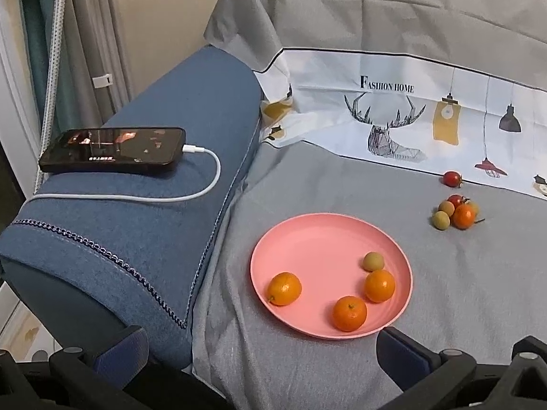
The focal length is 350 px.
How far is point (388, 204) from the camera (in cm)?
54.7
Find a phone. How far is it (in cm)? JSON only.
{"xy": [112, 149], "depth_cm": 34.3}
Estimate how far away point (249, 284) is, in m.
0.41
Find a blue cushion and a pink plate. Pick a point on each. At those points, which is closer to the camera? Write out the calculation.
Blue cushion: at (138, 258), depth ≈ 28.7 cm
Pink plate: at (322, 247), depth ≈ 46.6 cm
Depths: 28.7 < 46.6
Closer: blue cushion
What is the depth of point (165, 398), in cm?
31.0
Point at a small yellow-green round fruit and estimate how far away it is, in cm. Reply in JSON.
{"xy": [372, 262], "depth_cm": 42.9}
